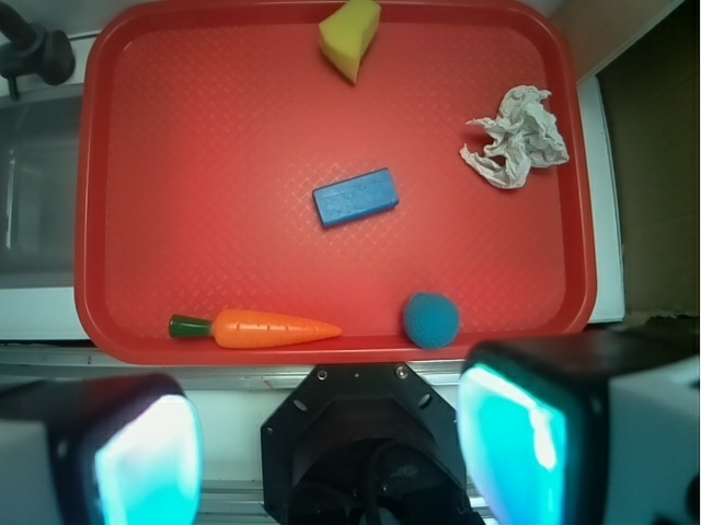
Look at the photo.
- camera-to-spot at pixel <541, 184> distance: 29.1 cm
- the tray located at <219, 165> z distance from camera: 28.5 cm
- lens-to-green sponge located at <351, 36> distance: 27.0 cm
